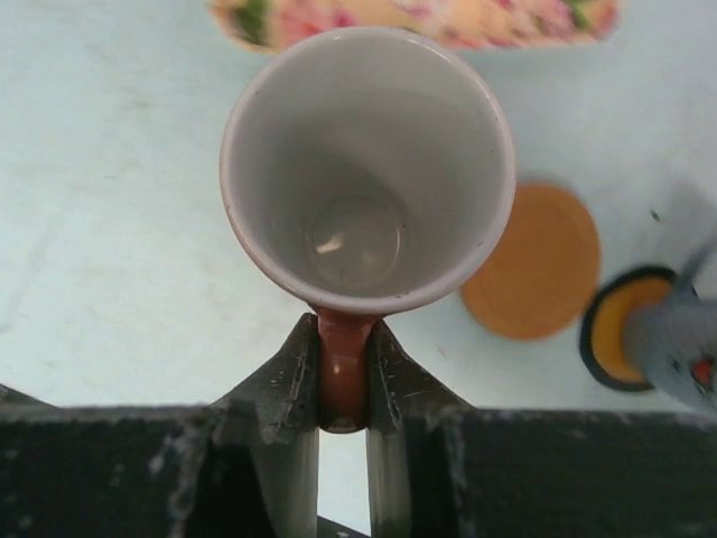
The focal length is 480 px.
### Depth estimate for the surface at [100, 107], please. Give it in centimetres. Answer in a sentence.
The estimated depth of the surface at [100, 107] from the camera is 22 cm.

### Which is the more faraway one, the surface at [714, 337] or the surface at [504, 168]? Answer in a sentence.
For the surface at [714, 337] versus the surface at [504, 168], the deeper object is the surface at [714, 337].

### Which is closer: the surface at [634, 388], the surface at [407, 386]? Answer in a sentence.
Between the surface at [407, 386] and the surface at [634, 388], the nearer to the camera turns out to be the surface at [407, 386].

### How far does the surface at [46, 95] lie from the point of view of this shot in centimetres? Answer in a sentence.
The surface at [46, 95] sits 21 cm from the camera.

